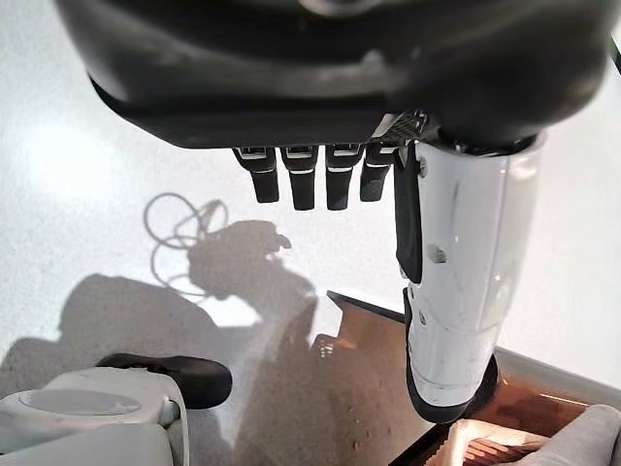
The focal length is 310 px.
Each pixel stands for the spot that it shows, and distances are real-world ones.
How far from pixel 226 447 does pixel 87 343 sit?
23.4 cm

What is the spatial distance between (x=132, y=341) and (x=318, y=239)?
31.7cm

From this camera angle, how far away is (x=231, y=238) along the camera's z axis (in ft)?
1.676

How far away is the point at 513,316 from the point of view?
0.666 meters

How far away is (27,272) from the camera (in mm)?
413

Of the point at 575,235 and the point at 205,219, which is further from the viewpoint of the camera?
the point at 575,235

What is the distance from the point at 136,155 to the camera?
0.495 meters

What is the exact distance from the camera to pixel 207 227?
0.502m

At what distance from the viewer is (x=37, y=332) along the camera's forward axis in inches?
15.74

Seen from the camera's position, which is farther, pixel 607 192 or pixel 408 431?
pixel 607 192

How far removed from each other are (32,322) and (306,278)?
1.222 feet

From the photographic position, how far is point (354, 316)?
1.783ft

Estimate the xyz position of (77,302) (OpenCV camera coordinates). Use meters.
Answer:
(-0.323, 0.101, 0.421)

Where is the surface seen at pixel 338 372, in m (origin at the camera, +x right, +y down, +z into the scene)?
(0.033, 0.236, 0.509)

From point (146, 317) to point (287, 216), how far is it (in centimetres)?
26.4

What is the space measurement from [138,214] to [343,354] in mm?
392

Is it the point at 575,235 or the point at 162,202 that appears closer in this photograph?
the point at 162,202

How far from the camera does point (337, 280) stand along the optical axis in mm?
552

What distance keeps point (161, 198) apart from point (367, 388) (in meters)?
0.452

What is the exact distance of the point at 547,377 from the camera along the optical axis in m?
0.225

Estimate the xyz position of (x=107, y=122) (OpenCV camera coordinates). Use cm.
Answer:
(-33.0, -16.4, 49.3)
